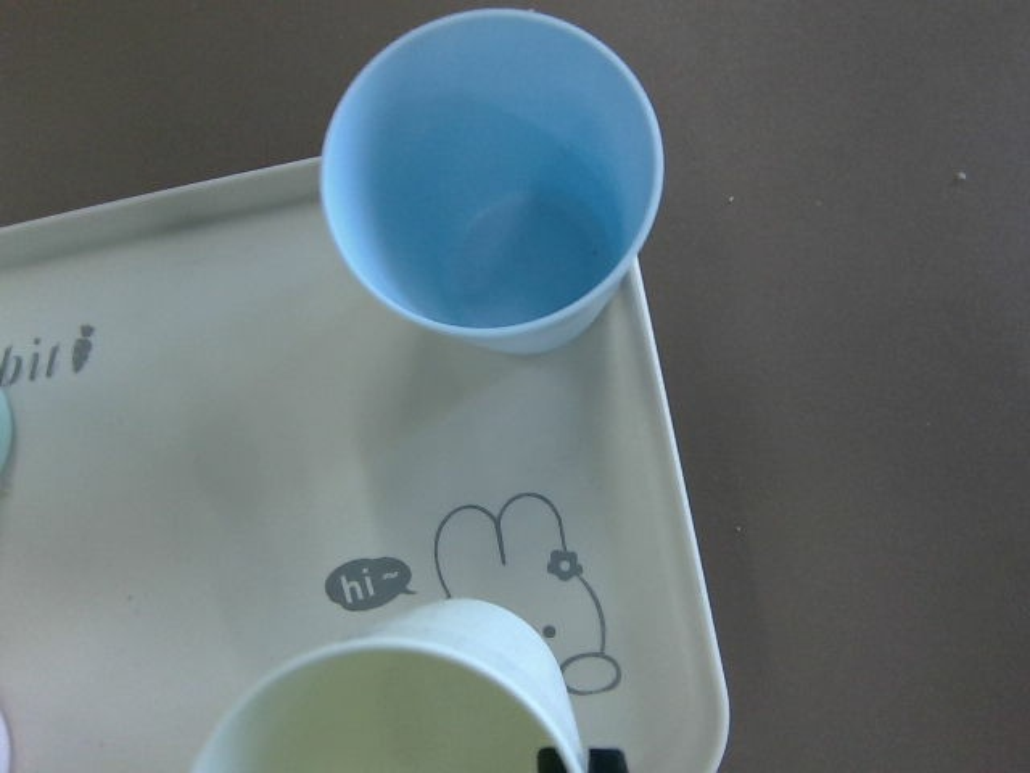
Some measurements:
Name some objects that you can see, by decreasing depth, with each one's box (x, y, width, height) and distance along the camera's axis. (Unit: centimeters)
white tray: [0, 159, 727, 614], 25.2 cm
blue plastic cup: [320, 10, 343, 343], 23.5 cm

